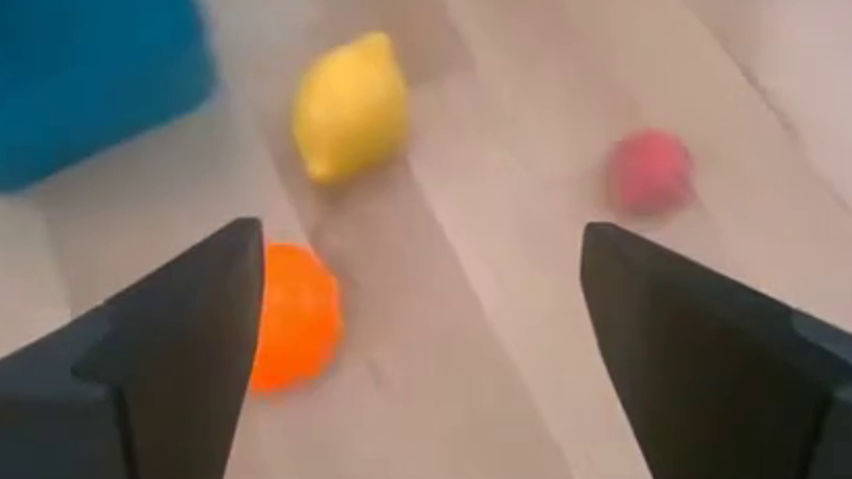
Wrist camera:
Would a rightward swipe starting at the blue tupperware, as seen by the camera, head toward the pink-red round toy fruit at (651, 160)? yes
Pulling the blue tupperware toward the side edge of the photo it's farthest from: left or right? right
Would turning the camera left swing it toward or away from the pink-red round toy fruit at (651, 160)? away from
